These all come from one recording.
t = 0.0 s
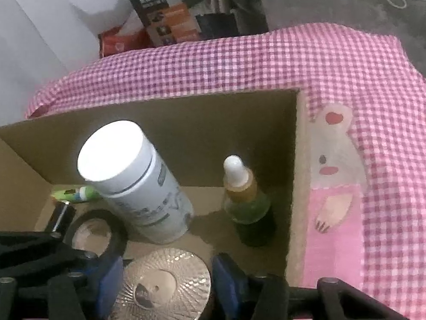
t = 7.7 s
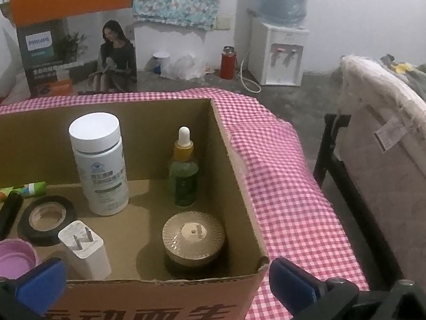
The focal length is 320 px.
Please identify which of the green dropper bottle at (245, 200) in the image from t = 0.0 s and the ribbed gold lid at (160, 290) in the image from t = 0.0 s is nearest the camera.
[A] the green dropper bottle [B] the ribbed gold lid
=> B
